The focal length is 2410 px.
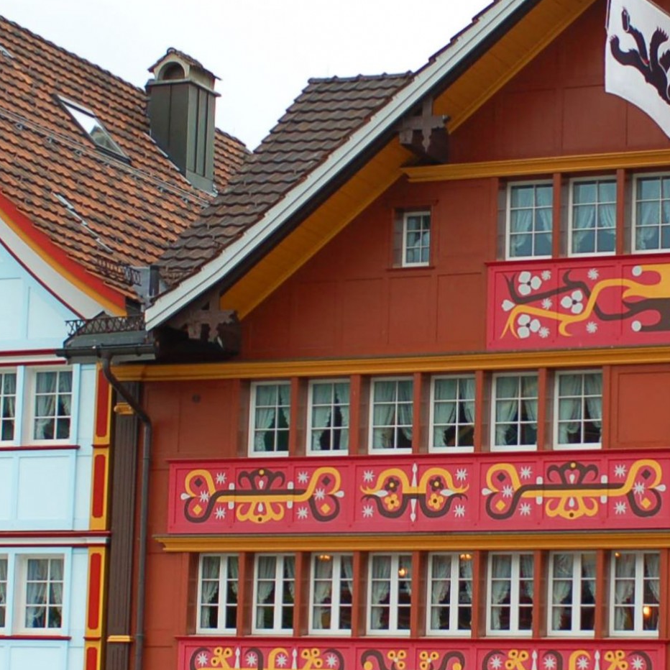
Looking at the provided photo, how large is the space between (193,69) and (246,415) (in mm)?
10687

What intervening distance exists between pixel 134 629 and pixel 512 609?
5.10m

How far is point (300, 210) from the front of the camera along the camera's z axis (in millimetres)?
29412

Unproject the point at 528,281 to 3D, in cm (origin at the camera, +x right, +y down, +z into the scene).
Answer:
(238, -66, 2972)

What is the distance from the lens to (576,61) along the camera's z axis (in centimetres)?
2996

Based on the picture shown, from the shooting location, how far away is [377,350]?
30.4 m

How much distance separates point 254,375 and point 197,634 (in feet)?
11.2

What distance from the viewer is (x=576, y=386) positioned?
96.8 ft

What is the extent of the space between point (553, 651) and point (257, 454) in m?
4.89

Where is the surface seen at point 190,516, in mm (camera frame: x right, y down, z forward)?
(-1857, 2341, 31109)

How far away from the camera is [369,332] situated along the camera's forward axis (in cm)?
3053

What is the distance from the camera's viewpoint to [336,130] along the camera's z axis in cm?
3292

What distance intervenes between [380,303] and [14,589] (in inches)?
244

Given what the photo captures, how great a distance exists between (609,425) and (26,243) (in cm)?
822

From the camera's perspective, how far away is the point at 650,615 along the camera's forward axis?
2834 centimetres

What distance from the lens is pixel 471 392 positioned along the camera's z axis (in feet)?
98.5

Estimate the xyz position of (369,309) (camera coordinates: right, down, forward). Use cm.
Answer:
(43, -32, 3059)

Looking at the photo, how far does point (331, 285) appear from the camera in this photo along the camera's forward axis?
3090 centimetres
